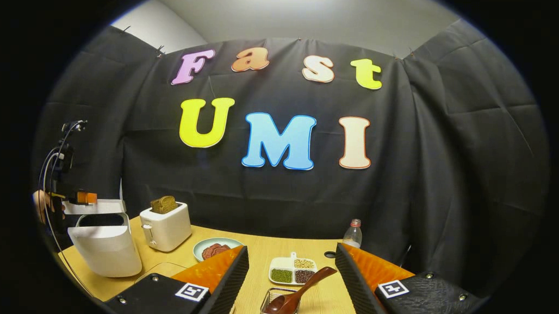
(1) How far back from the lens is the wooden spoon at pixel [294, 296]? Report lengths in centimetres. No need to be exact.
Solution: Around 25 centimetres.
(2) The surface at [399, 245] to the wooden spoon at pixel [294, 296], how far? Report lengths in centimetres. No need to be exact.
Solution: Around 66 centimetres.
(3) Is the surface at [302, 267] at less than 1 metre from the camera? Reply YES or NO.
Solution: YES.
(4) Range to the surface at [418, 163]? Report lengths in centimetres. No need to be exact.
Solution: Around 67 centimetres.
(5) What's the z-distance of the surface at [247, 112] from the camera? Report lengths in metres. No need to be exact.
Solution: Around 0.89 metres.
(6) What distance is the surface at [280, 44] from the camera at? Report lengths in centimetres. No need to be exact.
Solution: Around 92 centimetres.
